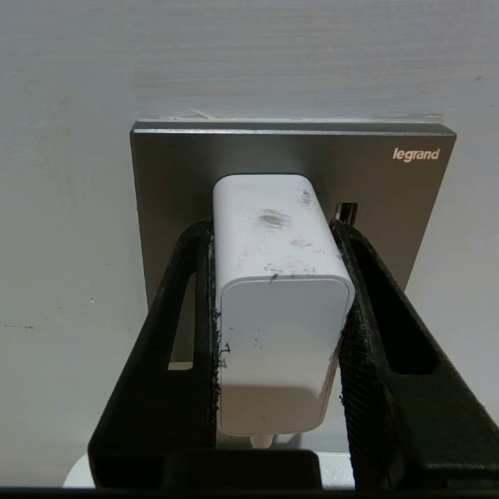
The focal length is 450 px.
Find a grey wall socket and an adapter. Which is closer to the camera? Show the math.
Grey wall socket: at (178, 166), depth ≈ 11.8 cm
Adapter: at (282, 305), depth ≈ 9.7 cm
Depths: 9.7 < 11.8
Closer to the camera: adapter
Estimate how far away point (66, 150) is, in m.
0.12
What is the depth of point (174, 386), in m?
0.08
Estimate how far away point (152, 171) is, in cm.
11.8
